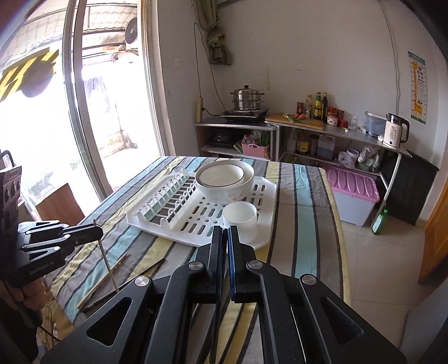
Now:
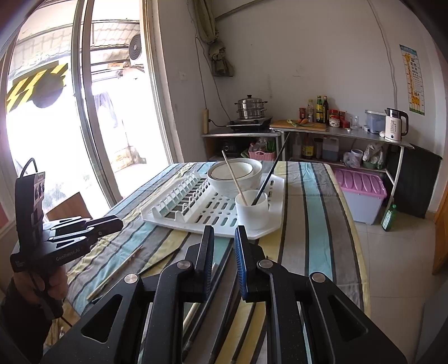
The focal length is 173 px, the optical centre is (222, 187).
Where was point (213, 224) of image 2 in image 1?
[200, 234]
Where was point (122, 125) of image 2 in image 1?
[115, 109]
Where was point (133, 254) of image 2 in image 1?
[119, 262]
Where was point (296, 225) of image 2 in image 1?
[284, 240]
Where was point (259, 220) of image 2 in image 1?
[247, 233]
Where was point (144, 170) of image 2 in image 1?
[135, 156]
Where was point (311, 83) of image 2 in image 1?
[312, 78]
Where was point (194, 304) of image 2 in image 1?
hidden
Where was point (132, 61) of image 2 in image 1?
[127, 44]
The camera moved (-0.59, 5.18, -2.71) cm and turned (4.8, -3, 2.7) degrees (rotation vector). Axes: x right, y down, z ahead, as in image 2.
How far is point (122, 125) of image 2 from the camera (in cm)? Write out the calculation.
Same point in image 1: (115, 109)
Lens distortion: too large to triangulate
Depth: about 255.0 cm
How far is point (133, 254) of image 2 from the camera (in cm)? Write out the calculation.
Same point in image 1: (119, 262)
Lens distortion: too large to triangulate
Depth: about 33.4 cm
